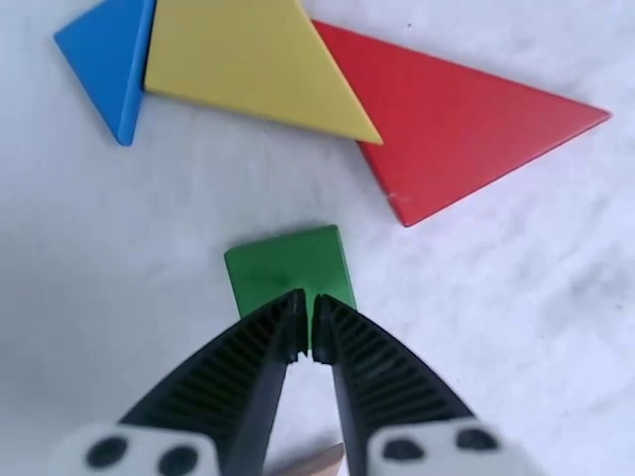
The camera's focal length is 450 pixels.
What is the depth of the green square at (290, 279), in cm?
13.6
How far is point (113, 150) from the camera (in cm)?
13.2
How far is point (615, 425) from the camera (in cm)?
15.2
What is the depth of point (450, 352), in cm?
14.6
